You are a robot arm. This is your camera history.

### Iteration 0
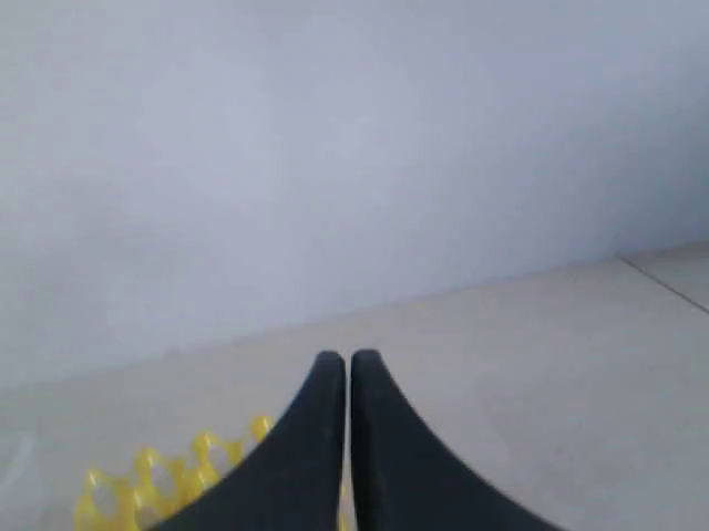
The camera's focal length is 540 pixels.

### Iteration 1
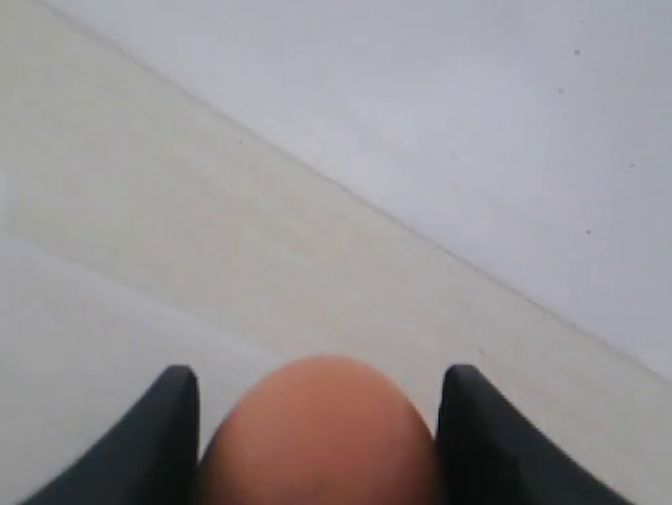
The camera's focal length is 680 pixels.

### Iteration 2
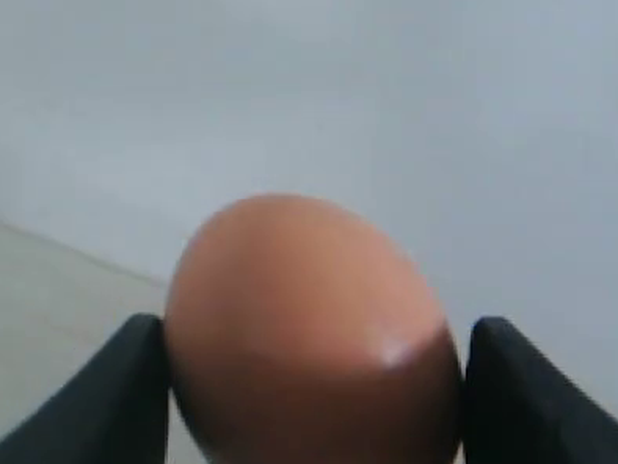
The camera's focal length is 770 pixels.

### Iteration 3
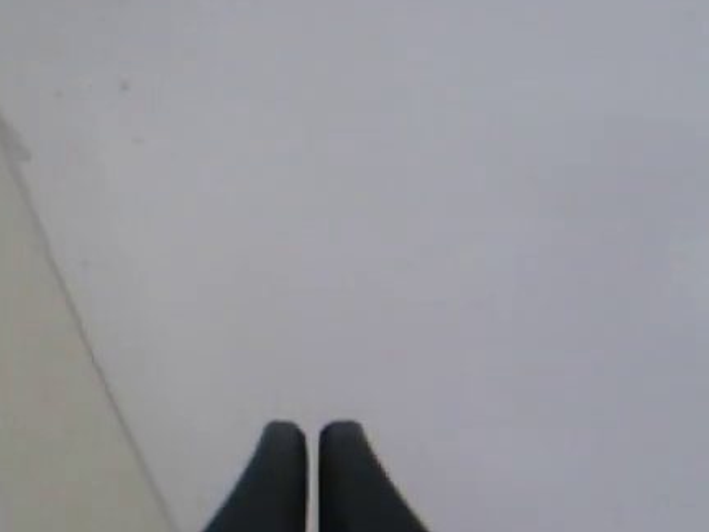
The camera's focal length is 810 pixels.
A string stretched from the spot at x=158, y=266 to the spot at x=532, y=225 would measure 0.154 metres.
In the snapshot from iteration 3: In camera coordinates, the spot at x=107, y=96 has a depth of 0.305 metres.
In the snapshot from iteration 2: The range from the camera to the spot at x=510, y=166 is 0.353 metres.
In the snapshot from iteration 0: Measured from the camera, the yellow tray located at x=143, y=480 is 0.450 metres away.
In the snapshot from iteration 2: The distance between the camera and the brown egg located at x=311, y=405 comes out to 0.097 metres.
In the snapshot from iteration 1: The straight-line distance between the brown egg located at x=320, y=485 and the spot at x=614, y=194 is 0.250 metres.
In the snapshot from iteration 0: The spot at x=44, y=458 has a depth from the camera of 0.563 metres.
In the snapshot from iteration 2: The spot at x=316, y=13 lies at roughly 0.343 metres from the camera.
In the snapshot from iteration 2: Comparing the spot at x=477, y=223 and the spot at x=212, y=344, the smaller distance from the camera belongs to the spot at x=212, y=344.
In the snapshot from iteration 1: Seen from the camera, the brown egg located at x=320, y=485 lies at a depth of 0.095 metres.
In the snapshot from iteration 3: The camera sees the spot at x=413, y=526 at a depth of 0.088 metres.
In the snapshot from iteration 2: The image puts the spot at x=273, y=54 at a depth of 0.357 metres.
